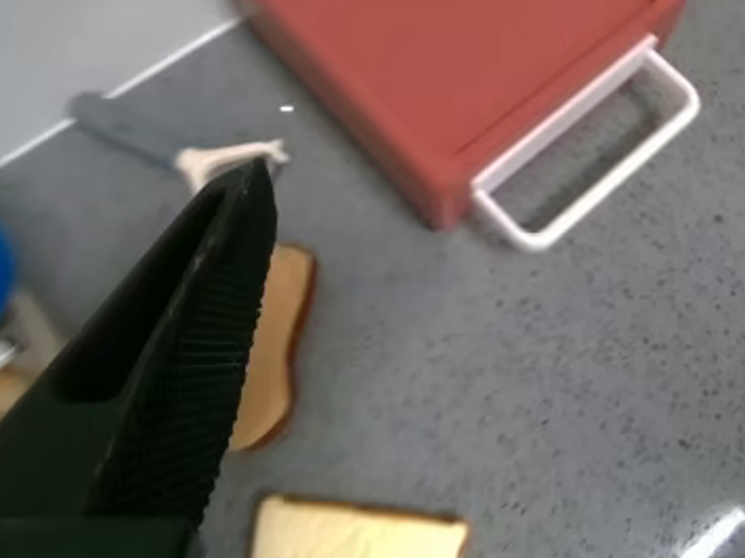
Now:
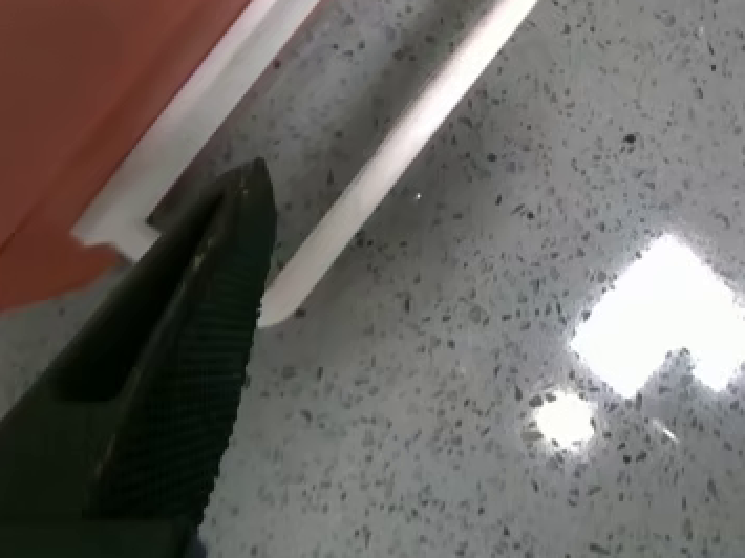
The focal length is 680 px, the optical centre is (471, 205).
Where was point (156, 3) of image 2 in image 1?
[536, 95]
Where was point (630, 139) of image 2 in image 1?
[718, 218]
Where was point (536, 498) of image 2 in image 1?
[649, 403]
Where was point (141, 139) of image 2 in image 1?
[508, 150]
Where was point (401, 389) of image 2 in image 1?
[580, 324]
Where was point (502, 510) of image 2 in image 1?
[629, 406]
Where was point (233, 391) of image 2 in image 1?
on the gripper
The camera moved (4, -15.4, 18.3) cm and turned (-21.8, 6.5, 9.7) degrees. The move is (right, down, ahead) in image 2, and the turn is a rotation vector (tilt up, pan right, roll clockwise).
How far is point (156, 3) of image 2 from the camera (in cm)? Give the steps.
In image 1: (536, 95)
Lens distortion: small
Corrected for the turn = (536, 95) rotated by (21.8, -6.5, -9.7) degrees = (415, -206)
Shift in x = 415 - 156 = 259 px
Pixels from centre = 415 - 471 = -56 px
Depth = (focal length · move right - pixels from centre · move ahead) / shift = (680 · 4 - (-56) · 18.3) / 259 = (2720 - (-1024.8)) / 259 = 3744.8 / 259 = 14.5 cm
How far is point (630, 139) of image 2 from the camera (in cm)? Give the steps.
In image 1: (718, 218)
Lens distortion: small
Corrected for the turn = (718, 218) rotated by (21.8, -6.5, -9.7) degrees = (625, -85)
Shift in y = -85 - 139 = -224 px
Pixels from centre = -85 - 205 = -290 px
Depth = (focal length · move down - pixels from centre · move ahead) / shift = (680 · (-15.4) - (-290) · 18.3) / (-224) = (-10472 - (-5307)) / (-224) = -5165 / (-224) = 23.1 cm
